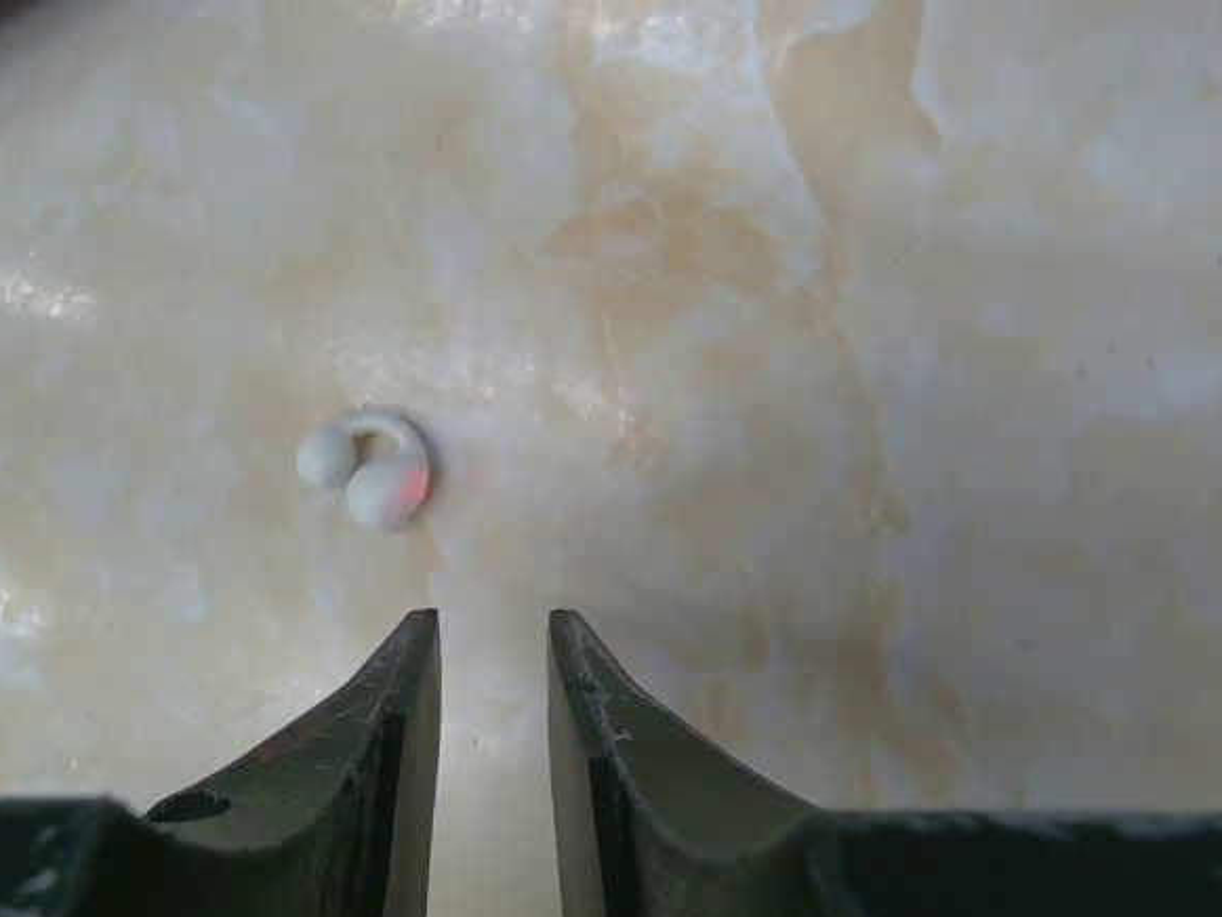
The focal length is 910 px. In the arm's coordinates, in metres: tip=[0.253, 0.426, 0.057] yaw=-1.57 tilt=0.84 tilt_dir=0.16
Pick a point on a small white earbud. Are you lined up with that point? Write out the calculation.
Small white earbud: pixel (390, 484)
Spot straight below the gripper: (533, 601)
Offset right in the picture ≈ -0.027 m
Offset up in the picture ≈ 0.024 m
Picture right, in the arm's axes = (cos(yaw), sin(yaw)) = (cos(-1.57), sin(-1.57)) = (0.001, -1.000)
Picture up, in the arm's axes = (-sin(yaw), cos(yaw)) = (1.000, 0.001)
Move = offset right · picture right + offset up · picture up = -0.027 · (0.001, -1.000) + 0.024 · (1.000, 0.001) = (0.024, 0.027) m
Target = tip + move = (0.253, 0.426) + (0.024, 0.027) = (0.277, 0.453) m
Distance to move = √(0.024² + 0.027²) = 0.036 m
Lined up (within 0.02 m)? 0.036 ≥ 0.02, so no
